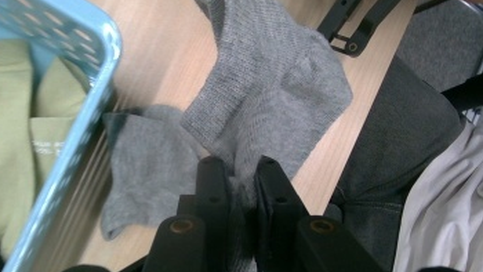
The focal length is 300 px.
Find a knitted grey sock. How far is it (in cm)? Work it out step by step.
Location: (155, 151)
Edge pixels: (150, 224), (153, 106)
Size in the image = sqrt((153 - 150)**2 + (224 - 106)**2) = 118 px
Physical size ~ 8.2 cm
Depth = focal length * physical size / size in the image = 300 * 8.2 / 118 = 20.8 cm
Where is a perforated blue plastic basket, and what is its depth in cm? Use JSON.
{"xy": [69, 31], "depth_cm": 14.9}
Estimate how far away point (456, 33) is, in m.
1.13
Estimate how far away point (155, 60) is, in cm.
22.2
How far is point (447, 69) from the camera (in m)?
1.13
